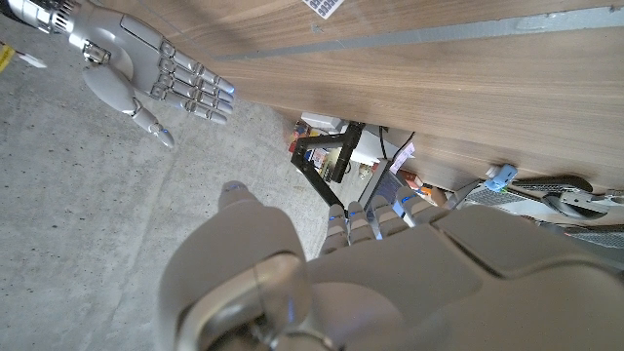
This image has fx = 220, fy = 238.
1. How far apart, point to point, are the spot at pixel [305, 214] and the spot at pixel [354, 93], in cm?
109.7 centimeters.
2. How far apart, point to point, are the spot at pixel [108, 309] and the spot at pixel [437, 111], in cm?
118.1 centimeters.
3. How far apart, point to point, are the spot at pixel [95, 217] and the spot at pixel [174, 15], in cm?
63.6 centimeters.
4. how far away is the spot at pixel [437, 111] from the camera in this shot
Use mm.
371 millimeters.
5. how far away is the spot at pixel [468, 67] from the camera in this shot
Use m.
0.256 meters.
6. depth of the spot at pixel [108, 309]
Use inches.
31.3 inches.
